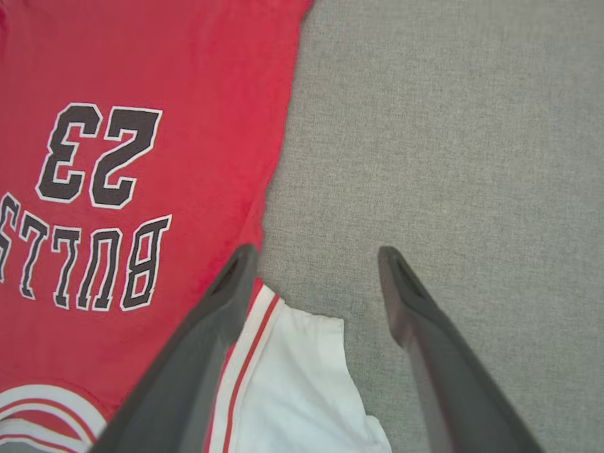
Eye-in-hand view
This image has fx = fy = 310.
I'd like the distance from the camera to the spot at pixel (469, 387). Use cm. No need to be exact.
6 centimeters
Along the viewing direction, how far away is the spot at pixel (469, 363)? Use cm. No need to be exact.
6 centimeters
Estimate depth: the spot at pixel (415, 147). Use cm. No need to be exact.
22 centimeters
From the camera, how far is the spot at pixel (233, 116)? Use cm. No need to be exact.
23 centimeters
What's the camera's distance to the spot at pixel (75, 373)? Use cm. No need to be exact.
22 centimeters
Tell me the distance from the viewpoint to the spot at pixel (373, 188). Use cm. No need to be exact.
22 centimeters
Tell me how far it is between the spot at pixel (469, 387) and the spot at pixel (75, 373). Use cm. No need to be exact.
27 centimeters
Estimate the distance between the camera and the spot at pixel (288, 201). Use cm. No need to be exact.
22 centimeters
